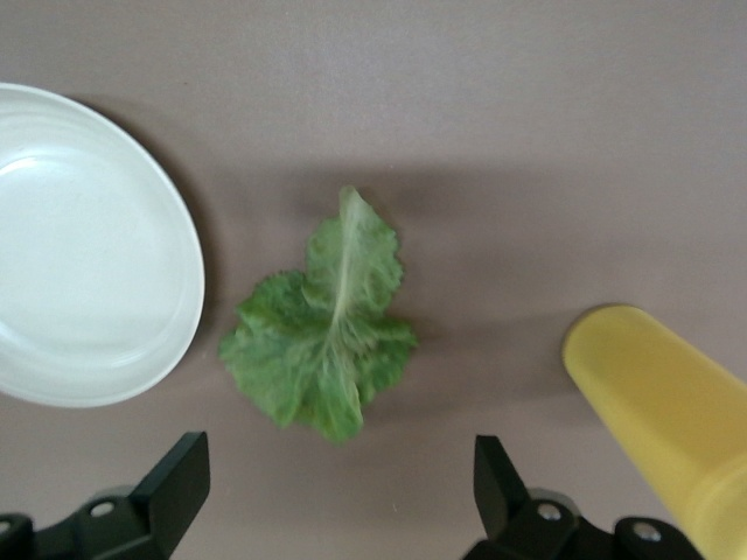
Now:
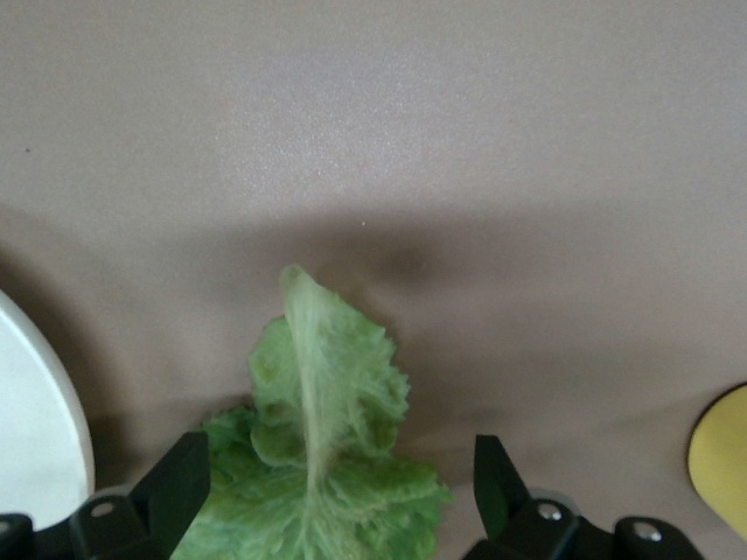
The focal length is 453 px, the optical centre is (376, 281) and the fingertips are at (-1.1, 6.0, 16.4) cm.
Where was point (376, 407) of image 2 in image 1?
[381, 280]
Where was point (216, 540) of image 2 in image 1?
[272, 346]
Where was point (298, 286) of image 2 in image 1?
[351, 197]
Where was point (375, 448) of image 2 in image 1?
[376, 305]
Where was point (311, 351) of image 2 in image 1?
[351, 237]
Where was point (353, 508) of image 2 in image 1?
[358, 338]
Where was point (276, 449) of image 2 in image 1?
[316, 297]
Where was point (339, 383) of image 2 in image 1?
[363, 260]
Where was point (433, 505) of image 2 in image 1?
[404, 350]
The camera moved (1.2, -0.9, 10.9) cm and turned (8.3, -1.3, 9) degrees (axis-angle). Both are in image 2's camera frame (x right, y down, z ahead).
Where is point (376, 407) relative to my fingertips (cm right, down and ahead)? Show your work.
Same point in image 1: (381, 280)
Lens distortion: small
Without the rotation = (381, 280) rotated by (-8.3, 1.3, -9) degrees = (396, 344)
Shift in y = 344 − 407 = -63 px
Pixels from centre = 344 − 281 = 63 px
Depth = (focal length × move down − pixels from centre × move ahead) ÷ shift = (453 × (-0.9) − 63 × 10.9) ÷ (-63) = (-407.7 − 686.7) ÷ (-63) = -1094.4 ÷ (-63) = 17.4 cm
Right of the camera = (x − centre x) × depth ÷ focal length = (376 − 376) × 17.4 ÷ 453 = 0.0 cm
Down from the camera = (y − centre y) × depth ÷ focal length = (407 − 281) × 17.4 ÷ 453 = 4.8 cm
From the fingertips = (right, down, depth) − fingertips = (0.0, 4.8, 17.4) − (-1.1, 6.0, 16.4) = (1.1, -1.2, 1.0) cm
Would the fingertips close on that exact spot? maybe
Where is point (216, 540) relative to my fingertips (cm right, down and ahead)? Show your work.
Same point in image 1: (272, 346)
Lens distortion: small
Without the rotation = (272, 346) rotated by (-8.3, 1.3, -9) degrees = (296, 430)
Shift in y = 430 − 540 = -110 px
Pixels from centre = 430 − 281 = 149 px
Depth = (focal length × move down − pixels from centre × move ahead) ÷ shift = (453 × (-0.9) − 149 × 10.9) ÷ (-110) = (-407.7 − 1624.1) ÷ (-110) = -2031.8 ÷ (-110) = 18.5 cm
Right of the camera = (x − centre x) × depth ÷ focal length = (216 − 376) × 18.5 ÷ 453 = -6.5 cm
Down from the camera = (y − centre y) × depth ÷ focal length = (540 − 281) × 18.5 ÷ 453 = 10.6 cm
From the fingertips = (right, down, depth) − fingertips = (-6.5, 10.6, 18.5) − (-1.1, 6.0, 16.4) = (-5.4, 4.6, 2.1) cm
Would the fingertips close on that exact spot? no
